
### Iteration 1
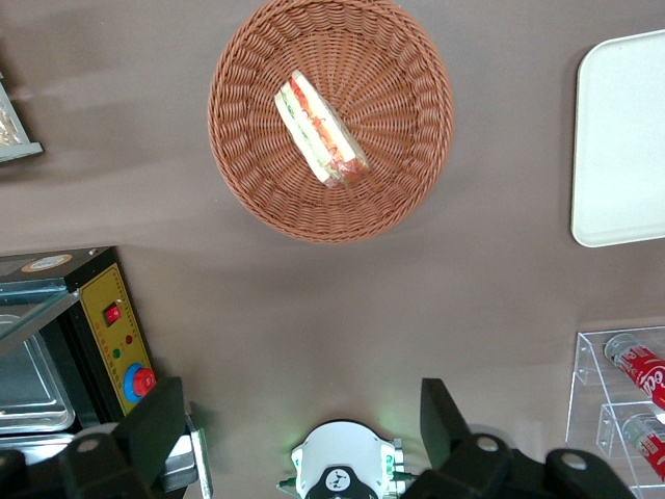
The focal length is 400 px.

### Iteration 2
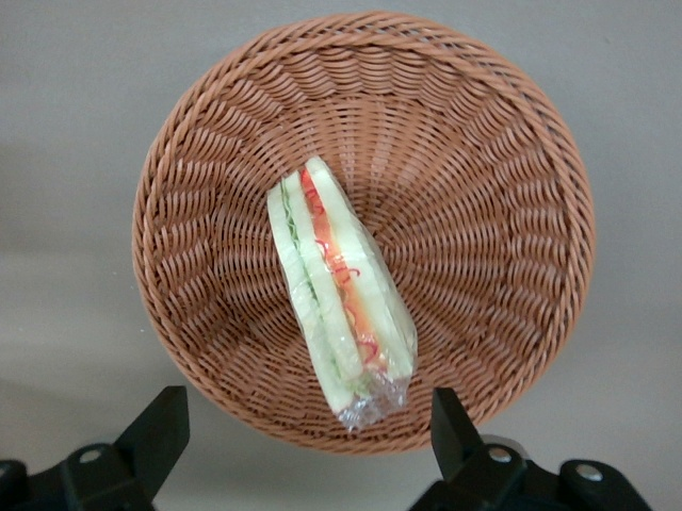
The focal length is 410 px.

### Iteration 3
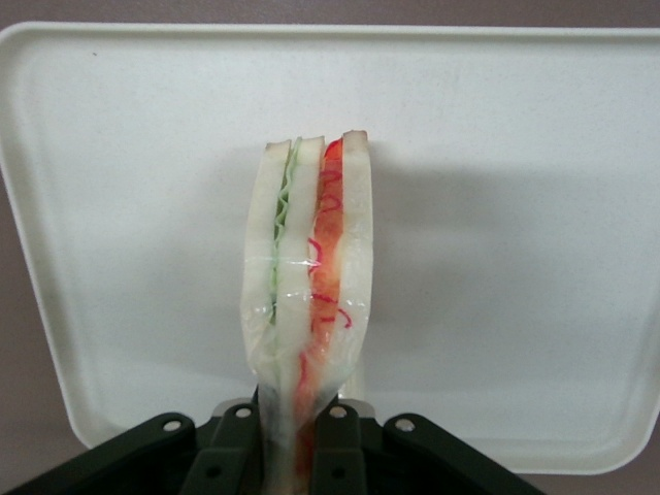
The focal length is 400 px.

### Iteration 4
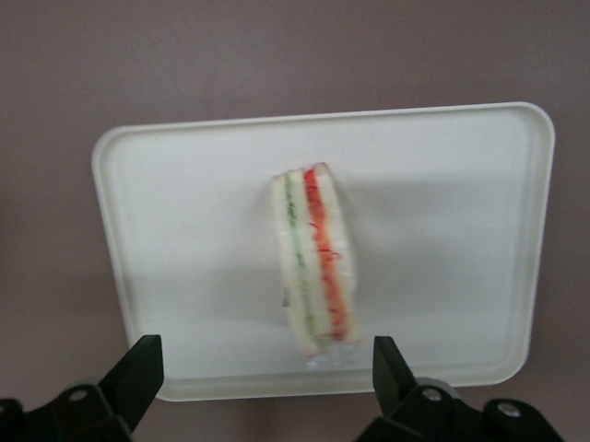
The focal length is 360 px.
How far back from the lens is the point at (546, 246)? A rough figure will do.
approximately 321mm
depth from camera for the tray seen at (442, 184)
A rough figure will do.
approximately 307mm
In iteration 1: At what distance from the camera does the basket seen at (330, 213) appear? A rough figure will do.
approximately 556mm
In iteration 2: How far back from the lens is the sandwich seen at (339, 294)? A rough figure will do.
approximately 225mm
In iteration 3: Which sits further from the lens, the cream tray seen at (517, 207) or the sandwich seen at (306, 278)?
the cream tray
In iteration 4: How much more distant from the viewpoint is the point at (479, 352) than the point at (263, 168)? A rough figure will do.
approximately 46mm
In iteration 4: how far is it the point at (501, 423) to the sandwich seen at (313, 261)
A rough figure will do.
approximately 159mm
